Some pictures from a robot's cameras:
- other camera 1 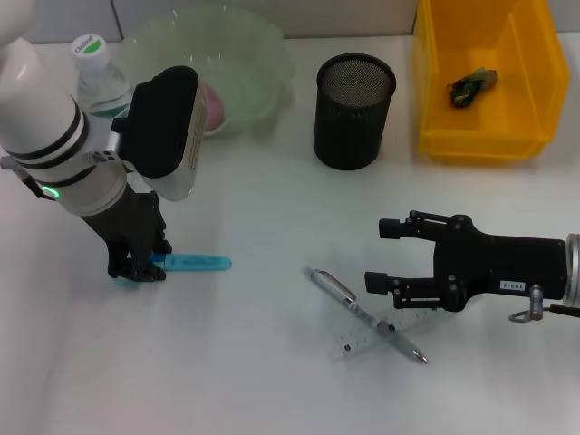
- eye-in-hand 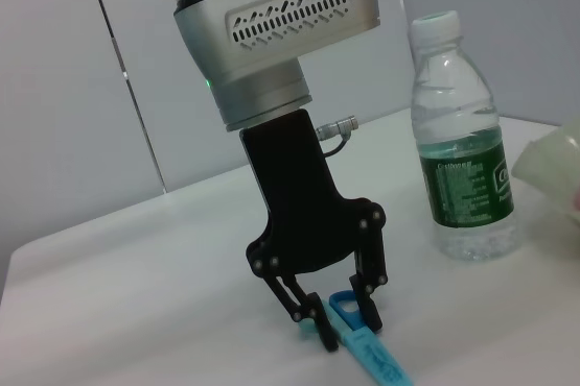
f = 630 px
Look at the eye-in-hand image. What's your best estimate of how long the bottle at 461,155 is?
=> 7.0 inches
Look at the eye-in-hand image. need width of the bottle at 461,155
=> 2.3 inches
